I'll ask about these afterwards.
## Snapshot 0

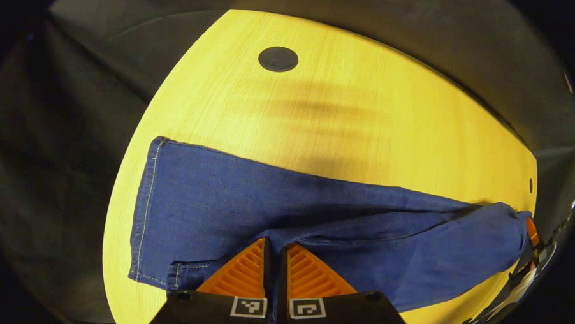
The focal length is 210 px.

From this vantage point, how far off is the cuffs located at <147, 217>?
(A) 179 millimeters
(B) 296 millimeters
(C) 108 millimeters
(A) 179 millimeters
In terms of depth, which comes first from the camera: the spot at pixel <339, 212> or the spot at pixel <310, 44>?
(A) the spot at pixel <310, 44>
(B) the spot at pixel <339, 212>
(B) the spot at pixel <339, 212>
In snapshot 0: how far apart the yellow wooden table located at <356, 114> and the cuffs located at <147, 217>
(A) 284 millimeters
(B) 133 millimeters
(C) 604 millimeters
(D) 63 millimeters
(A) 284 millimeters
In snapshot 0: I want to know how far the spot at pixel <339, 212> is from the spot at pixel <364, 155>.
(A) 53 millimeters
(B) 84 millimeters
(B) 84 millimeters
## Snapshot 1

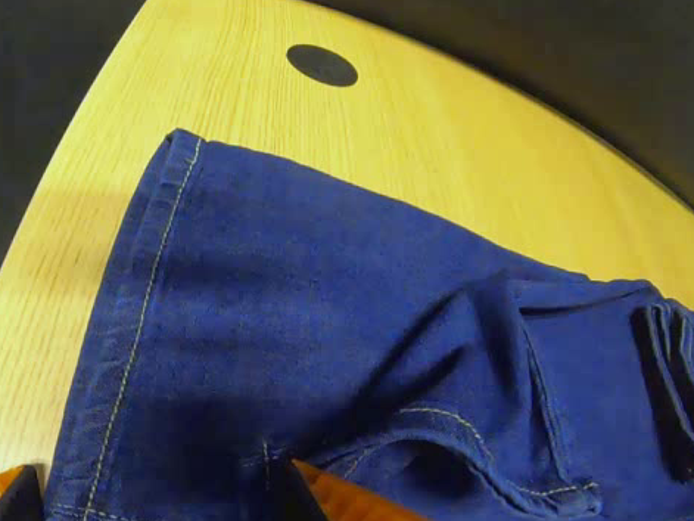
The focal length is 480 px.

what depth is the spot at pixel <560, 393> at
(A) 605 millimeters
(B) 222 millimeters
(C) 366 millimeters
(B) 222 millimeters
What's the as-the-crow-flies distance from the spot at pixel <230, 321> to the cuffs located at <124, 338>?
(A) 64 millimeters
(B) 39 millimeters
(B) 39 millimeters
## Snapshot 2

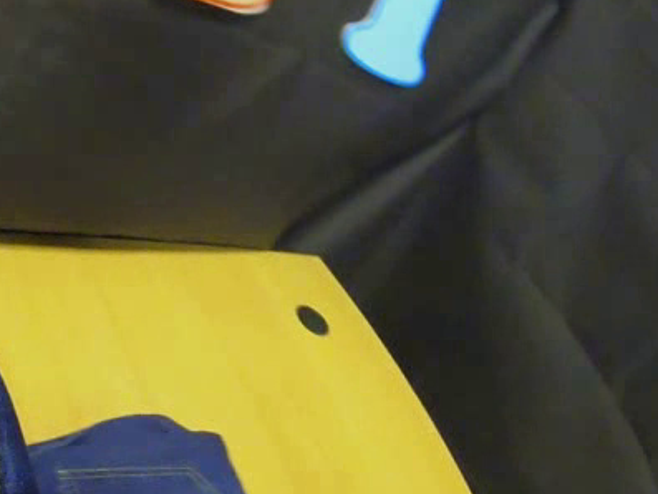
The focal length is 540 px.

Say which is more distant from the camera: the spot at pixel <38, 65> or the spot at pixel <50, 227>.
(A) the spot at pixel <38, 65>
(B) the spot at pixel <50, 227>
(B) the spot at pixel <50, 227>
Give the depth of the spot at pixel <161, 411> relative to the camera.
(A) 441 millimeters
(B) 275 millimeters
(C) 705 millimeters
(A) 441 millimeters
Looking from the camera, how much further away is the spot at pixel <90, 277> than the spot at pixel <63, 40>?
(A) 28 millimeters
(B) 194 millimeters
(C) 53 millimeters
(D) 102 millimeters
(B) 194 millimeters
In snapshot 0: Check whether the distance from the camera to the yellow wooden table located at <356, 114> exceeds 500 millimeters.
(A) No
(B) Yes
(A) No
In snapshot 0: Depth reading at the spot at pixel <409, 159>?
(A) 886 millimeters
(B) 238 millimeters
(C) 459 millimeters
(B) 238 millimeters
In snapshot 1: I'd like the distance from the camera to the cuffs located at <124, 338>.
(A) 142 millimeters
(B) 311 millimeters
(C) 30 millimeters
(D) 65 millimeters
(A) 142 millimeters
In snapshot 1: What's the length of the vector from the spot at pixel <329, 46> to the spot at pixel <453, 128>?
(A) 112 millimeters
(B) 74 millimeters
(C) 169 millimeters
(A) 112 millimeters
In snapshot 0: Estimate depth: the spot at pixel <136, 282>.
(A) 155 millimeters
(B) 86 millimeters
(A) 155 millimeters
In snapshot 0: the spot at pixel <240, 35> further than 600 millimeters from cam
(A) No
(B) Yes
(A) No
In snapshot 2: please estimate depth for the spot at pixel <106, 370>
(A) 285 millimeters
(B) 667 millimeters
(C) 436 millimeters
(C) 436 millimeters
